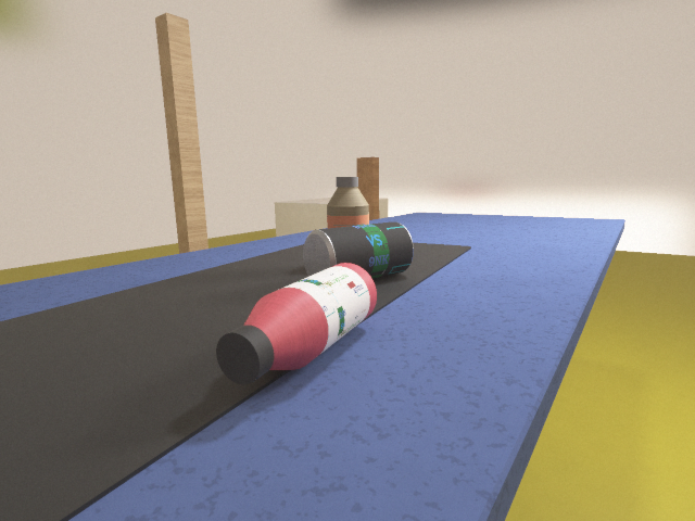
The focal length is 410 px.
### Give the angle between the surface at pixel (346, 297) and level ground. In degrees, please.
63

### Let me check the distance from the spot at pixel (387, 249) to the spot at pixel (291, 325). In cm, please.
24.8

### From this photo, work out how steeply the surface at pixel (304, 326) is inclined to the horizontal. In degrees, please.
68

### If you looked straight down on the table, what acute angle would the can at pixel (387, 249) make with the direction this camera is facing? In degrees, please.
54

